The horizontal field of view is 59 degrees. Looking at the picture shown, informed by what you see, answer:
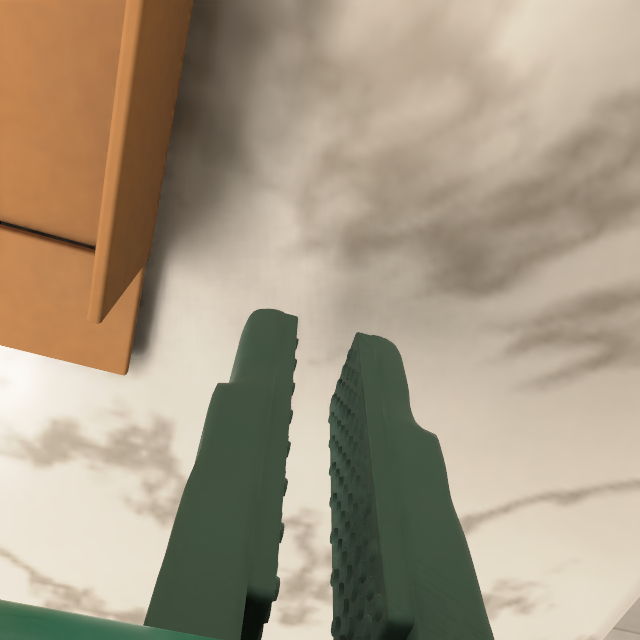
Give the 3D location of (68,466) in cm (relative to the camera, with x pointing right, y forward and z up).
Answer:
(-8.2, 18.6, -4.8)

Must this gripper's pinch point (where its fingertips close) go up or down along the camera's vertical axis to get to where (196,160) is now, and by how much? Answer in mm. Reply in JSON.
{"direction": "up", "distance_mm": 42}

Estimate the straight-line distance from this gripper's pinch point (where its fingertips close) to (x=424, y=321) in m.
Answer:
0.034

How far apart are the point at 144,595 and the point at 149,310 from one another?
123mm

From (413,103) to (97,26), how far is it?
7.2 cm

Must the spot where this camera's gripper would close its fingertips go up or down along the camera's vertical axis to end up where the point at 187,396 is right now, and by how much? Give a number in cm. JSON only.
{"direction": "down", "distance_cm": 2.1}

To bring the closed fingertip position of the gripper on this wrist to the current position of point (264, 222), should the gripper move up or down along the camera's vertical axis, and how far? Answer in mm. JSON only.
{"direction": "up", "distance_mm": 28}

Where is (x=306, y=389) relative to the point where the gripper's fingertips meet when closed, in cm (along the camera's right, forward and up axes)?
(-0.3, 2.5, -1.9)

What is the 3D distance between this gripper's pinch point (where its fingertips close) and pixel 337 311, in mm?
15

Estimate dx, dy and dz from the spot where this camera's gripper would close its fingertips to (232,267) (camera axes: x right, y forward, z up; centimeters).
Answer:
(-2.2, 0.7, 1.7)

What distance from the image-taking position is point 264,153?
0.457 feet

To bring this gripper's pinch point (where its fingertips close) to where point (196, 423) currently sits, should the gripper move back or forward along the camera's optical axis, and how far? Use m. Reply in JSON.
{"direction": "forward", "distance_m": 0.031}

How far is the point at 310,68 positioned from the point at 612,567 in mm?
198

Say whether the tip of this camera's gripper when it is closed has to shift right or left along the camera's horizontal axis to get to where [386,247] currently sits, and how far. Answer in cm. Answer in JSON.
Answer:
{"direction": "right", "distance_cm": 1.9}

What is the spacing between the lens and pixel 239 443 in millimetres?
83

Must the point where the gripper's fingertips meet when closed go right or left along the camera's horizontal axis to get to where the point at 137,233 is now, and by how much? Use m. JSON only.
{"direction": "left", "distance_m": 0.040}

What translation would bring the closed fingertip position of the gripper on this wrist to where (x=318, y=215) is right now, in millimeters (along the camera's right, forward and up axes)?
(1, 0, 29)

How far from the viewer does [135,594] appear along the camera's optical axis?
0.707 ft

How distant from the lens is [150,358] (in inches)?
6.56

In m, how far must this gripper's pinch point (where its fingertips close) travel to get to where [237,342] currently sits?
0.029
